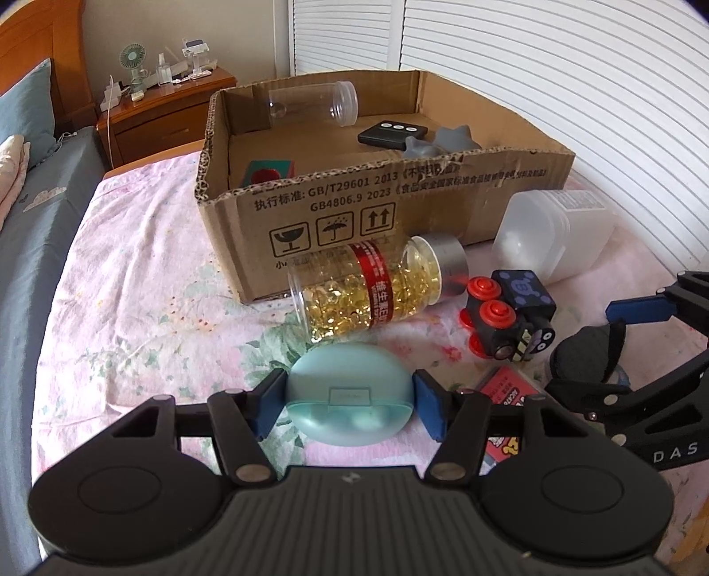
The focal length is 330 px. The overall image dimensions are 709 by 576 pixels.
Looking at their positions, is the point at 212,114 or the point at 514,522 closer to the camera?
the point at 514,522

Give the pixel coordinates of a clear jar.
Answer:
[315, 107]

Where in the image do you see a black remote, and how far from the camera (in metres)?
(392,133), 0.291 metres

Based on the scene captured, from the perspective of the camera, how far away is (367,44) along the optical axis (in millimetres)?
720

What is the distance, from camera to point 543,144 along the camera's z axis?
8.21 inches

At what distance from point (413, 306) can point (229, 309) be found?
0.350 feet

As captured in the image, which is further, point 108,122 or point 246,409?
point 108,122

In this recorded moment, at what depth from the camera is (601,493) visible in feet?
0.138

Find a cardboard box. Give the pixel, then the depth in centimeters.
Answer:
(377,208), 16.8 centimeters

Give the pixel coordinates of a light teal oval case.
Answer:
(350,392)

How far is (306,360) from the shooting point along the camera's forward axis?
0.461 feet

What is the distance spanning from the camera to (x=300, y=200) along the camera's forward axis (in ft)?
0.485

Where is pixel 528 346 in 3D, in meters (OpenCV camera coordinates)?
(0.093, 0.025, 0.155)

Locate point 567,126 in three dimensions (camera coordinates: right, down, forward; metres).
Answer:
(0.344, -0.272, 0.389)

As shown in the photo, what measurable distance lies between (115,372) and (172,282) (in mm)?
74

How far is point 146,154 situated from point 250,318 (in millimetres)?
998

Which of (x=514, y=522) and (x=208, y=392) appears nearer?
(x=514, y=522)

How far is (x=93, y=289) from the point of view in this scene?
0.650ft

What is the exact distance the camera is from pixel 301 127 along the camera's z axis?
321 millimetres

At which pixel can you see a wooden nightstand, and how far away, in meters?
(164,111), 0.770 meters

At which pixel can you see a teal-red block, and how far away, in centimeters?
[268,173], 17.3 centimeters

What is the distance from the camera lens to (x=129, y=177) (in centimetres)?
29.5

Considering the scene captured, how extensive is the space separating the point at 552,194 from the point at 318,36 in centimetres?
115.9
